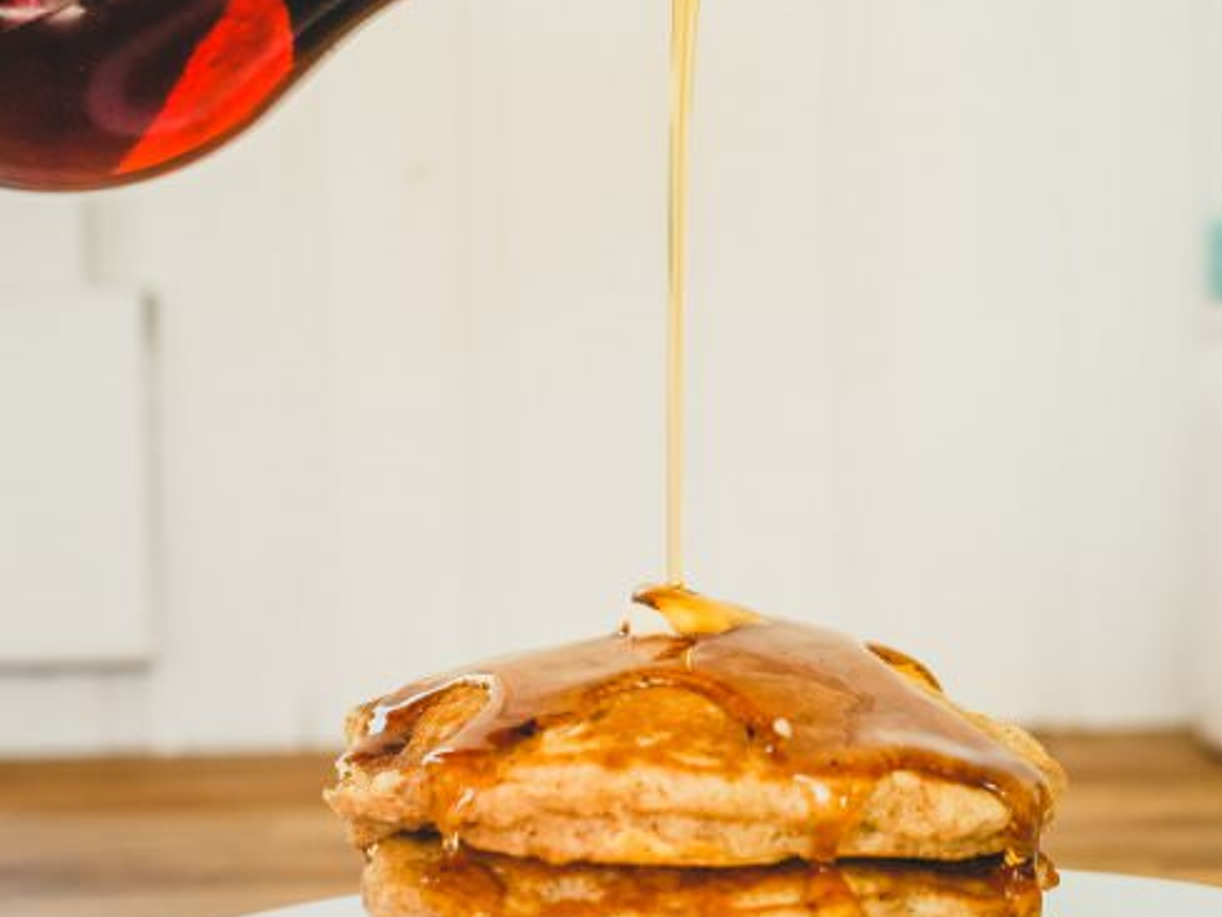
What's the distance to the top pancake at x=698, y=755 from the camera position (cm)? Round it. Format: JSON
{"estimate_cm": 66}

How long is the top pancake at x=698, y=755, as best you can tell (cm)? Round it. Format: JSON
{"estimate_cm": 11}

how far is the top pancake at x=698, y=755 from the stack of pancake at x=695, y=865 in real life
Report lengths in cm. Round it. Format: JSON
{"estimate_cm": 2}

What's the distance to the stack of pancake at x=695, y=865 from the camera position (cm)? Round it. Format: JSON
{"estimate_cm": 66}

